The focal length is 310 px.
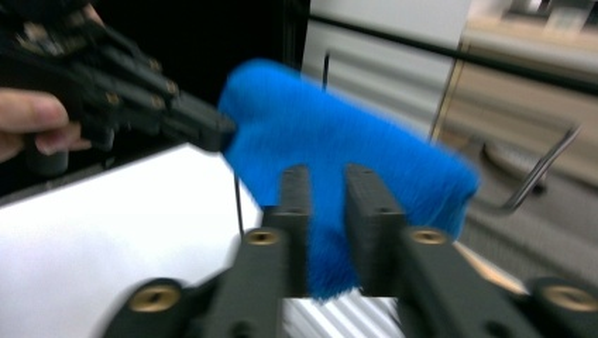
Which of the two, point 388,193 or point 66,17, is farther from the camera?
point 66,17

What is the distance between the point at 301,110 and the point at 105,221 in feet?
1.391

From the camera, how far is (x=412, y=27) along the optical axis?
1293 mm

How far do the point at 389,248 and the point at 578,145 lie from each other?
136.4 centimetres

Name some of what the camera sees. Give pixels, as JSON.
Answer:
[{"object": "towel", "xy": [339, 162]}]

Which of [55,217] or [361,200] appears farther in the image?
[55,217]

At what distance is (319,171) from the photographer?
0.152 m

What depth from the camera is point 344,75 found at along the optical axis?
5.427 ft

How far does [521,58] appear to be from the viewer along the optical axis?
1.044 meters

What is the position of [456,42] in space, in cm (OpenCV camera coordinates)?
(61.5, -49.1, 118.6)

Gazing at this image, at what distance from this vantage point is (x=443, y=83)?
1275 mm

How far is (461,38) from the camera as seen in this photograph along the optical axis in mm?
1165

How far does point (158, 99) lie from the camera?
196 mm

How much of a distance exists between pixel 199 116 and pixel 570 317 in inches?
7.21

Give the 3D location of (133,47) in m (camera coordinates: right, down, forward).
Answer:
(-0.112, -0.082, 0.206)

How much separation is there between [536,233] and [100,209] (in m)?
1.574

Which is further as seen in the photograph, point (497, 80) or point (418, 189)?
point (497, 80)

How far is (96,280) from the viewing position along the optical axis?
375 millimetres
